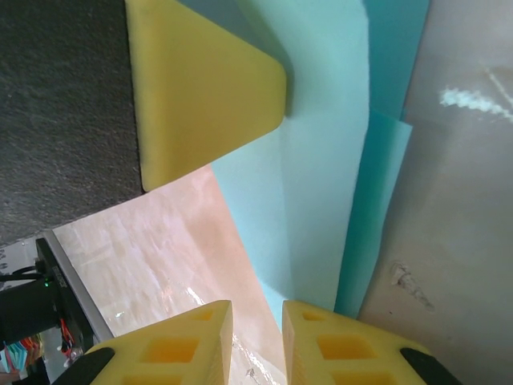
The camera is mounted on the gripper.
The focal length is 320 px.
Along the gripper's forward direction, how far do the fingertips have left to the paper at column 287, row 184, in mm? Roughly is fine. Roughly 16 mm.
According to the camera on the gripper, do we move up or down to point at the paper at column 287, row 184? Up.
